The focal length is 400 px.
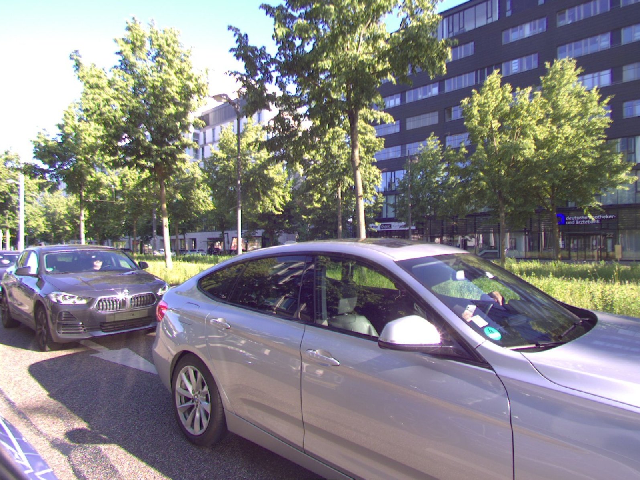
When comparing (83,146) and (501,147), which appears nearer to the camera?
(501,147)

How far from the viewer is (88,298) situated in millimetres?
5609

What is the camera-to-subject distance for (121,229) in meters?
71.7

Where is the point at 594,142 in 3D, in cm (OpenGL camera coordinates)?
(1705, 590, -2444)

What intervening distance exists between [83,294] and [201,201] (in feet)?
114

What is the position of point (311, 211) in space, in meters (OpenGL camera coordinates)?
(-0.80, 2.70, -39.45)

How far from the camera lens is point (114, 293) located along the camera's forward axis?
231 inches

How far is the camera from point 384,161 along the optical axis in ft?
171

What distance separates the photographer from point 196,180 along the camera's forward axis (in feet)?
104

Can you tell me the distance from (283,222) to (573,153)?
29013mm

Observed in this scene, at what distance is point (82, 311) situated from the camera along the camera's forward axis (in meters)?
5.59

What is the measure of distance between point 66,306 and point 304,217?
35.2 m

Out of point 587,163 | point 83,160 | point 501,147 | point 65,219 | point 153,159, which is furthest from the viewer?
point 65,219

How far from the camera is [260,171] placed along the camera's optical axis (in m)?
29.6

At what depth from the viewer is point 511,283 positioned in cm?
278

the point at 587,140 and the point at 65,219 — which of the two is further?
the point at 65,219

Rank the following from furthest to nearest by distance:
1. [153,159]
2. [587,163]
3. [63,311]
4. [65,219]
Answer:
[65,219] → [587,163] → [153,159] → [63,311]

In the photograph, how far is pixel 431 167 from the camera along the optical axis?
32.5m

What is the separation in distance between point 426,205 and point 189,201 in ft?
69.3

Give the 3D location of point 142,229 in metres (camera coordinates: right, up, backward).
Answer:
(-28.06, 1.66, -63.72)

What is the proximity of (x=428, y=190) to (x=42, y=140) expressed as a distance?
25.9 metres

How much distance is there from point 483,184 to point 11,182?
119 feet
